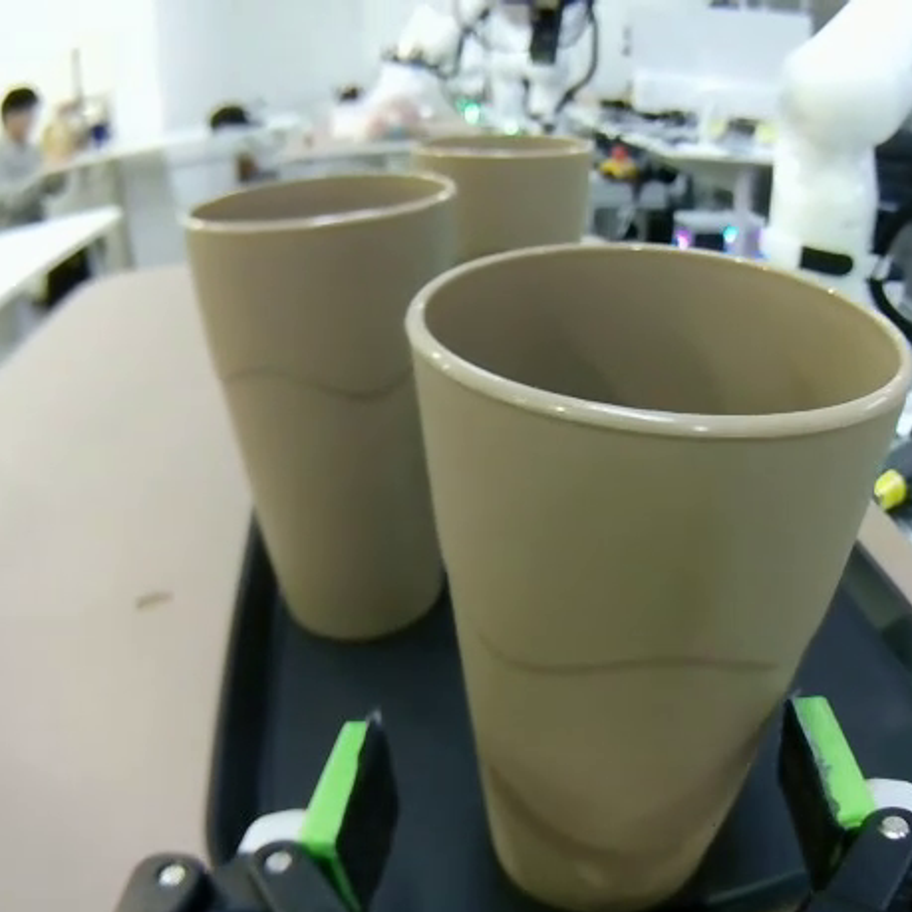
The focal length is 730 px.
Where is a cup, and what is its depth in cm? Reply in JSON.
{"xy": [654, 442], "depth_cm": 8.6}
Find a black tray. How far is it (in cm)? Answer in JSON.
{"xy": [911, 710], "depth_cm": 23.6}
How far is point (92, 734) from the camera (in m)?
0.223
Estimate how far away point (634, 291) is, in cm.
15.7
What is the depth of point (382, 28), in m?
3.986
